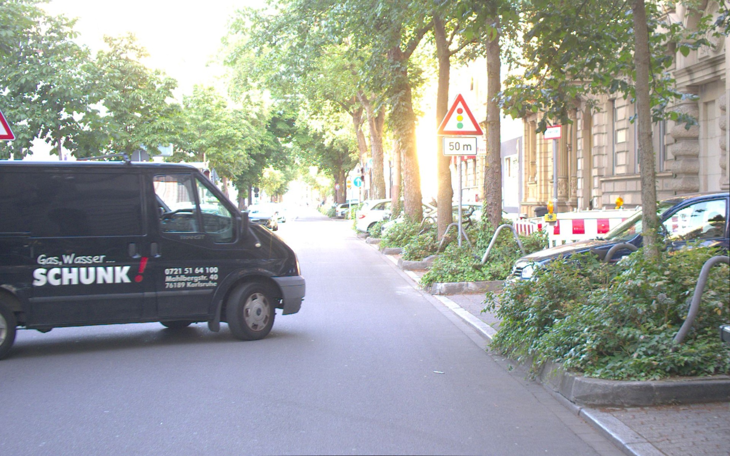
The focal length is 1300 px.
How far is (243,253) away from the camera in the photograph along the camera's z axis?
14.0m

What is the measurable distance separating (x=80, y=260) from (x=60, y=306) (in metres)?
0.49

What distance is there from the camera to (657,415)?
9179 mm

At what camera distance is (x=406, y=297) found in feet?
68.6

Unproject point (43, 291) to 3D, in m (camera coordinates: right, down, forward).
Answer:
(-3.14, 0.66, 12.83)

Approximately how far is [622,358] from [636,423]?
1162mm

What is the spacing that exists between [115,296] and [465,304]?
7.59 m

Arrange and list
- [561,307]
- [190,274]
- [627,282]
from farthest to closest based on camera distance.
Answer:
[190,274]
[627,282]
[561,307]

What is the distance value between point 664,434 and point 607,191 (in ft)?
98.3

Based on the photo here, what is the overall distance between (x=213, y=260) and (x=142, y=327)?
102 cm

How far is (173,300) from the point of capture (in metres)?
13.6

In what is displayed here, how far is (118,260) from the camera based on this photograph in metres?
13.2

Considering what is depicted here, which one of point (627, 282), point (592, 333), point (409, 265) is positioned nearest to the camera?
point (592, 333)

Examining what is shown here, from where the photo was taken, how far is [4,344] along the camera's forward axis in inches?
496

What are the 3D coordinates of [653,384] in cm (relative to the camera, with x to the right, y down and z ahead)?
(214, 118, 961)

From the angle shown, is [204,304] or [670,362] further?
[204,304]

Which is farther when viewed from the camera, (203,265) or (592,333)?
(203,265)

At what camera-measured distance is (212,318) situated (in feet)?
45.7

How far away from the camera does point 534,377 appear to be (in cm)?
1167

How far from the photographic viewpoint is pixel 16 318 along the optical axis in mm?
12718

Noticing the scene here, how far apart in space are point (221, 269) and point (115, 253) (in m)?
1.29

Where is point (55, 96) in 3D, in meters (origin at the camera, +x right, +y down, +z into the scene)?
(-7.04, -2.90, 29.89)

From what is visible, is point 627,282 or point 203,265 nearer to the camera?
point 627,282
